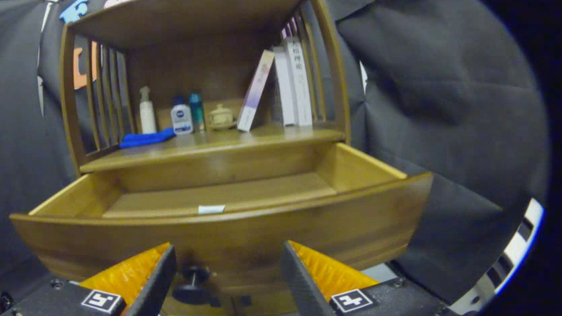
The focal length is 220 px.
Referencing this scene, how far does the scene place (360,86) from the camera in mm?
985

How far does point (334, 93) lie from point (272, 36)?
0.43 m

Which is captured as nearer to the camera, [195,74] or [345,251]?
[345,251]

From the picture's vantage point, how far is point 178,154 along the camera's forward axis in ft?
1.12

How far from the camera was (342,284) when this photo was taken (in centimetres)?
8.9

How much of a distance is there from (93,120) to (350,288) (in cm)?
56.4

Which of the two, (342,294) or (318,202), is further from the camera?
(318,202)

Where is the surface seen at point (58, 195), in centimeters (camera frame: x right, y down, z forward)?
(-34.0, 7.0, 19.5)

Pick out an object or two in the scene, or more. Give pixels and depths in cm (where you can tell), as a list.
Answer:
- label scrap (212, 210)
- open drawer (226, 232): 16.0 cm

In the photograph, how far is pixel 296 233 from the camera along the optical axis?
17.6cm

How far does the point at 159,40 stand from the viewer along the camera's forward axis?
0.50 m

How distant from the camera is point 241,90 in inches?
26.00

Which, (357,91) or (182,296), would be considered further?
(357,91)

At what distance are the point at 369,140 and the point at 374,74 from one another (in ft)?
1.19

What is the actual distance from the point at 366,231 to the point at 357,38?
3.427 feet

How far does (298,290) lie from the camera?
0.327ft

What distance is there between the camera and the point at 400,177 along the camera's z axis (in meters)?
0.24

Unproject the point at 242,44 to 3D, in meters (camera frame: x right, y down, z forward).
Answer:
(-0.105, -0.436, 0.623)
